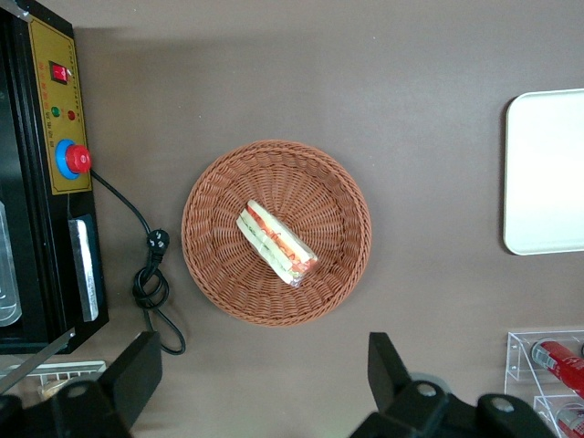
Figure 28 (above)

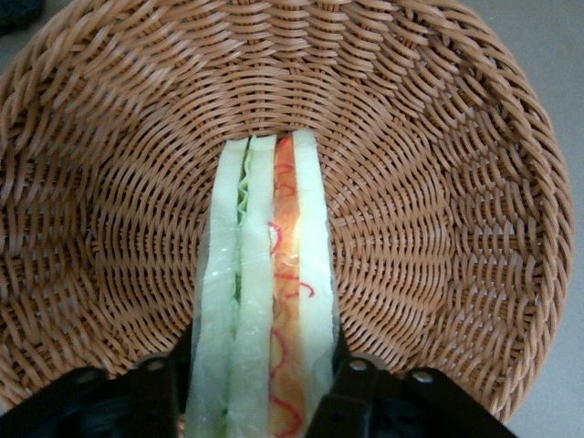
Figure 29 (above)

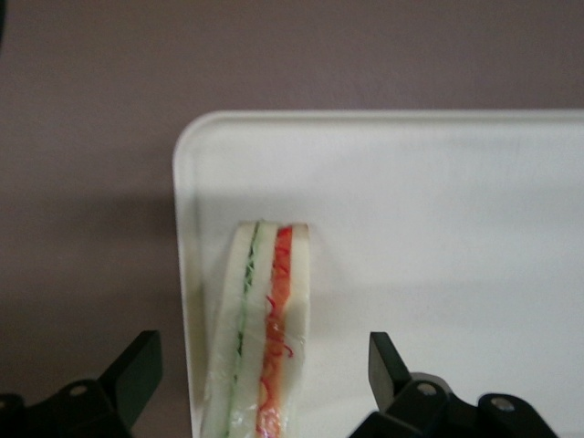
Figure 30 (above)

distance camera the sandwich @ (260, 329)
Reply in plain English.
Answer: 190mm.
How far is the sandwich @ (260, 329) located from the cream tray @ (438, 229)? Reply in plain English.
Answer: Approximately 145mm.
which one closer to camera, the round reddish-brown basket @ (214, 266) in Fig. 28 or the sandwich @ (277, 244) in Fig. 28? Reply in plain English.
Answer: Going with the sandwich.
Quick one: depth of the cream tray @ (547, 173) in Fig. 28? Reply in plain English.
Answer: That's 583mm.
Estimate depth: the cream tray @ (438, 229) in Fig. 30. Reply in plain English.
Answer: About 250mm.
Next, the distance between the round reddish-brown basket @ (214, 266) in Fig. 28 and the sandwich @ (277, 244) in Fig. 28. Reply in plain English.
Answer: Around 142mm, point to point.
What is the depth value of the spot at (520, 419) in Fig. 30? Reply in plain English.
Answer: 91mm or so.
